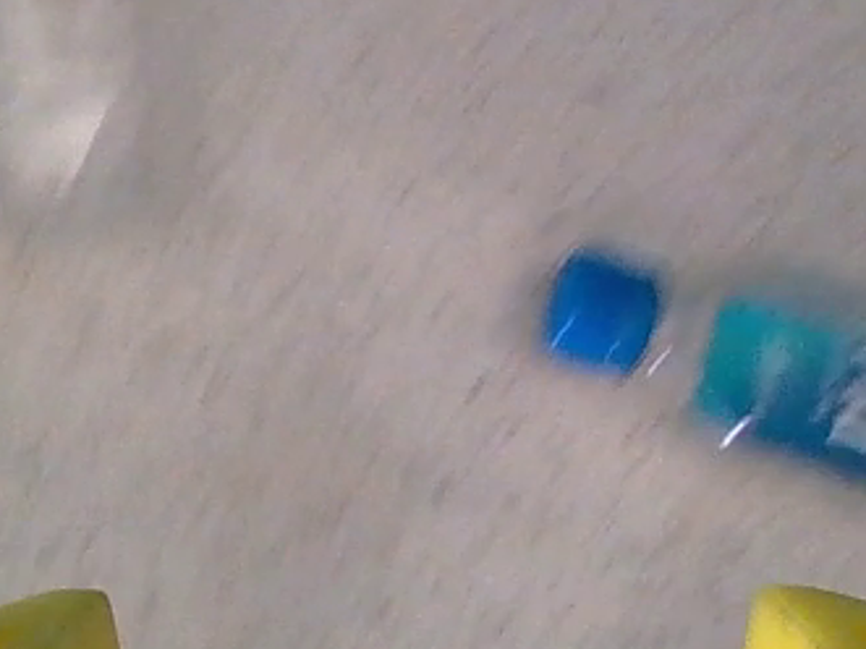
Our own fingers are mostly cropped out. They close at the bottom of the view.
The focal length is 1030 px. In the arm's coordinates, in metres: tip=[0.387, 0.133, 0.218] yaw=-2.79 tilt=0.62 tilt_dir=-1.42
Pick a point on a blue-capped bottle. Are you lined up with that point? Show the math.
Blue-capped bottle: at (856, 391)
Spot straight below the gripper: (327, 488)
Error right in the picture ≈ 0.129 m
Error up in the picture ≈ 0.025 m
Picture right, in the arm's axes = (cos(yaw), sin(yaw)) = (cos(-2.79), sin(-2.79)) = (-0.939, -0.344)
Picture up, in the arm's axes = (-sin(yaw), cos(yaw)) = (0.344, -0.939)
Move = error right × picture right + error up × picture up = 0.129 × (-0.939, -0.344) + 0.025 × (0.344, -0.939) = (-0.113, -0.068) m
New position = tip + move = (0.387, 0.133) + (-0.113, -0.068) = (0.274, 0.065) m
Distance to move = √((-0.113)² + (-0.068)²) = 0.132 m
Lined up (within 0.02 m)? 0.132 ≥ 0.02, so no
